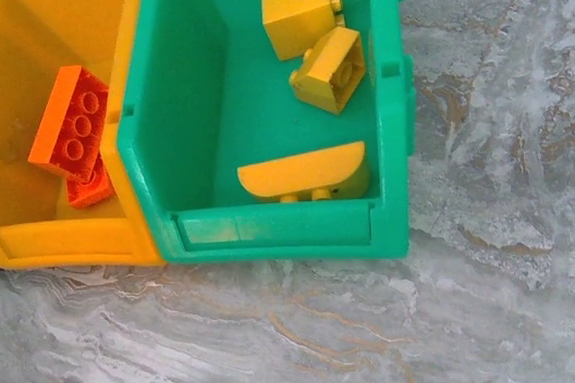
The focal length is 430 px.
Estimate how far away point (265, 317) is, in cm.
22.7
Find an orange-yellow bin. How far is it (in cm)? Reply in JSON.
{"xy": [29, 32], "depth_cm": 27.5}
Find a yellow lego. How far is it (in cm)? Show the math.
Location: (298, 15)
Edge pixels: (264, 25), (343, 25)
Size in the image = 343 - 264 = 79 px
True size: about 4.6 cm
Depth = focal length * true size / size in the image = 430 * 4.6 / 79 = 25.0 cm
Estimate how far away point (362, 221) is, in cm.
18.0
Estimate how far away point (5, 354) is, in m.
0.281
